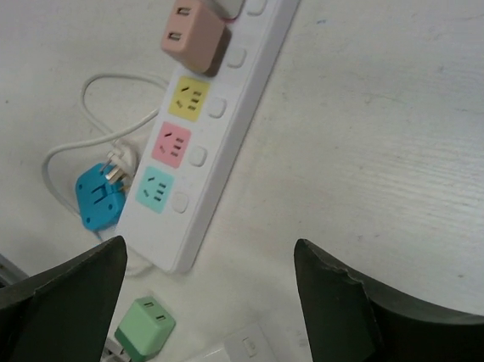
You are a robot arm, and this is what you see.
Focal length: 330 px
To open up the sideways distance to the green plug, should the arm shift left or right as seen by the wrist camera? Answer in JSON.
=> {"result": "right"}
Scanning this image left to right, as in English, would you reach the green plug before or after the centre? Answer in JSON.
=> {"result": "before"}
